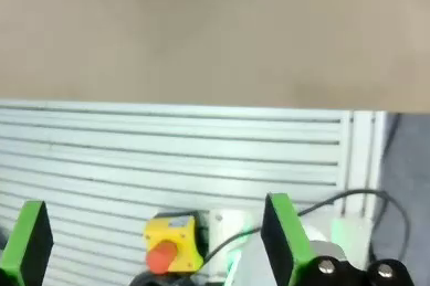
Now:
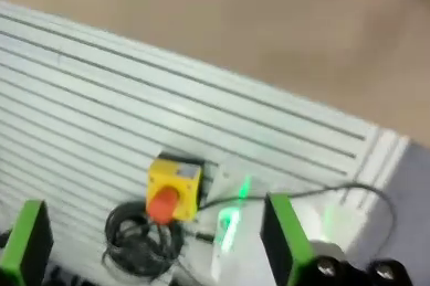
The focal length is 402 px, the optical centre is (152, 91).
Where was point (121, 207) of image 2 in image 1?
[136, 278]
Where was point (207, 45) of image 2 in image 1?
[141, 86]
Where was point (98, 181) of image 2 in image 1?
[113, 258]
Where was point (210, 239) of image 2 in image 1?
[220, 285]
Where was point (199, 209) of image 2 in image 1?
[205, 260]
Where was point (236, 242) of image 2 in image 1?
[239, 278]
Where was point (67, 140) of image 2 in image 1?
[77, 224]
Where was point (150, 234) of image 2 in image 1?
out of view
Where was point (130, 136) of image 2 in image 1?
[128, 205]
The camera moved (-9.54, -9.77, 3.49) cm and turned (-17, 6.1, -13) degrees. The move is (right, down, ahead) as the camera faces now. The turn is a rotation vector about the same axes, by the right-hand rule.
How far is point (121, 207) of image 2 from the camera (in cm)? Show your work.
In image 1: (136, 278)
Lens distortion: too large to triangulate
Estimated depth ≈ 67.8 cm
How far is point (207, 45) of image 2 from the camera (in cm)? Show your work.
In image 1: (141, 86)
Lens distortion: small
Without the rotation = (141, 86) rotated by (17, -6.1, 13) degrees = (112, -45)
Shift in x = 112 − 207 = -95 px
Pixels from centre = 112 − 152 = -40 px
Depth = (focal length × move right − pixels from centre × move ahead) ÷ shift = (402 × (-9.54) − (-40) × 3.49) ÷ (-95) = (-3835.08 − (-139.6)) ÷ (-95) = -3695.48 ÷ (-95) = 38.9 cm
